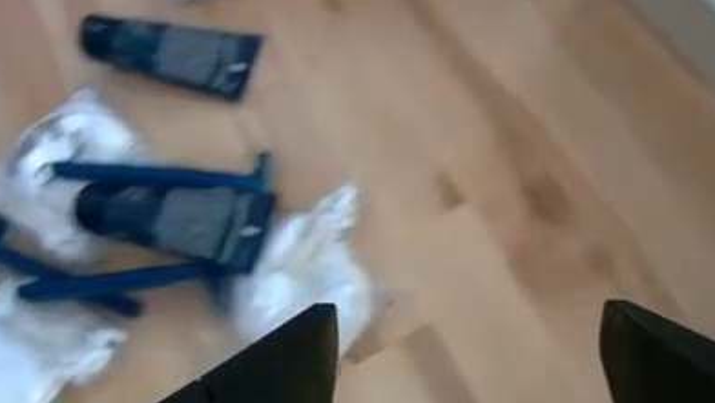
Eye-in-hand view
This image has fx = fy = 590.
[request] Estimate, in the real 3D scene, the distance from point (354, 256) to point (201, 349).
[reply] 0.092m
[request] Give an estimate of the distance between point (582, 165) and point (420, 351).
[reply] 0.122m
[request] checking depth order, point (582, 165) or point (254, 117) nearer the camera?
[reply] Point (582, 165)
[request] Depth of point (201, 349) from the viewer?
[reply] 0.309m
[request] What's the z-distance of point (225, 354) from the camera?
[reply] 0.305m
